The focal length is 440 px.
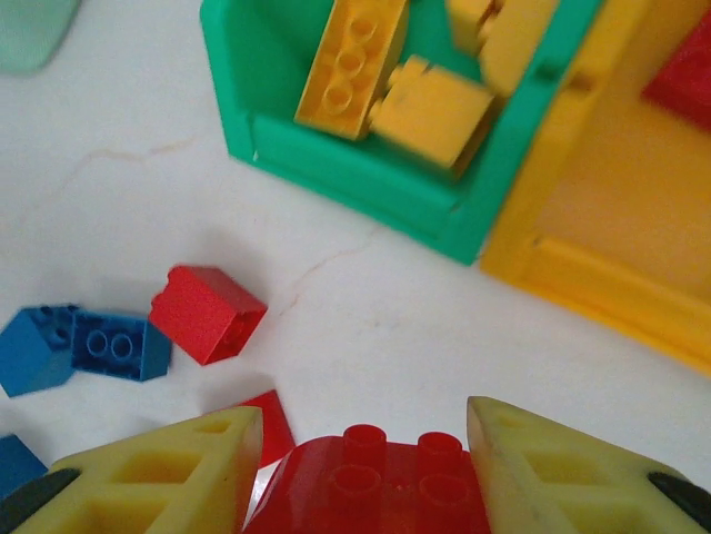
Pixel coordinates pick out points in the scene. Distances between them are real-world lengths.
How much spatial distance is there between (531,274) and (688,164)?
0.086 meters

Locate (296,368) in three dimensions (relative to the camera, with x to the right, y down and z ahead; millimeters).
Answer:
(-29, 51, 220)

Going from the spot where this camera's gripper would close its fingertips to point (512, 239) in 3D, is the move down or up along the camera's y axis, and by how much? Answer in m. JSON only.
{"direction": "up", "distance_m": 0.043}

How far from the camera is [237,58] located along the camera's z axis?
16.3 cm

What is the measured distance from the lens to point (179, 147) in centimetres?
24.3

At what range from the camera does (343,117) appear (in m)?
0.192

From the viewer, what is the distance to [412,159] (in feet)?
0.596

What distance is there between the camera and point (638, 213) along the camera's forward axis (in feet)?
0.585

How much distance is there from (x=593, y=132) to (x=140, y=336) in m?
0.235

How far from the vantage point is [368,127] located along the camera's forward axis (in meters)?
0.193

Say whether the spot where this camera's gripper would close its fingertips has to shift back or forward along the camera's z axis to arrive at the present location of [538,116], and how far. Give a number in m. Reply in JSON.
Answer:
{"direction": "forward", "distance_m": 0.025}

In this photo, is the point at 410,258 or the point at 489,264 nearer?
the point at 489,264

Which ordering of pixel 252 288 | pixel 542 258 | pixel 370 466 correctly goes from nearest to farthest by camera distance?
pixel 370 466
pixel 542 258
pixel 252 288

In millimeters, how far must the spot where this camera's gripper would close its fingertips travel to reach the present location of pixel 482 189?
85

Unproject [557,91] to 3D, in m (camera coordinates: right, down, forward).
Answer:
(0.055, -0.047, 0.117)

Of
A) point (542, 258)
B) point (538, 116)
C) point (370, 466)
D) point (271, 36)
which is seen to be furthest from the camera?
point (271, 36)

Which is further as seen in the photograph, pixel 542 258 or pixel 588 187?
pixel 588 187

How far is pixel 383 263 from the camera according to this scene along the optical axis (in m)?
0.210

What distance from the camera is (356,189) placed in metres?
0.176

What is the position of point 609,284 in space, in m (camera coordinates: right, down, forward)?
(0.084, 0.006, 0.143)

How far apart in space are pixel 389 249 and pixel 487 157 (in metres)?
0.085

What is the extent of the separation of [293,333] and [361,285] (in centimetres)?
4.3

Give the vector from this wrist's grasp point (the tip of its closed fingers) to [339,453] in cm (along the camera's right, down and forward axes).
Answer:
(-0.4, 0.8, 0.2)

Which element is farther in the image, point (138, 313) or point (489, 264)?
point (138, 313)

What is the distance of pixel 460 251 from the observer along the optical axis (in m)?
0.166

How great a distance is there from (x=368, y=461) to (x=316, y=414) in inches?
5.13

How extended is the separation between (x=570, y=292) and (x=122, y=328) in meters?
0.211
